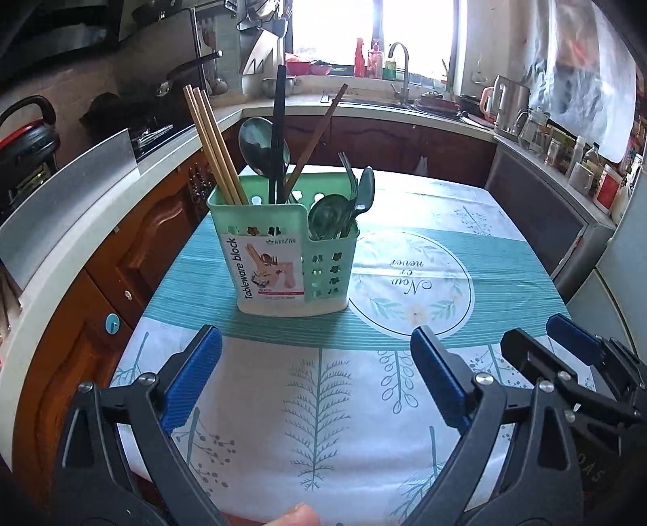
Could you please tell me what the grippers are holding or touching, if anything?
The grippers are open and do not appear to be holding anything.
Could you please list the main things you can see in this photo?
I can see kitchen cabinets, countertops, a sink with a tap, a covered table, utensils in a container, assorted bottles and jars, and two black grippers with blue pads.
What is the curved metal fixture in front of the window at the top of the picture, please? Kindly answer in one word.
Faucet
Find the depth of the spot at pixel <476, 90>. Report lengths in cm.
Around 118.4 cm.
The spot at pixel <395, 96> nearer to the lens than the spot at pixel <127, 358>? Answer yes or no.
No.
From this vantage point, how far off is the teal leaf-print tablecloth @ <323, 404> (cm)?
Around 22.6 cm.
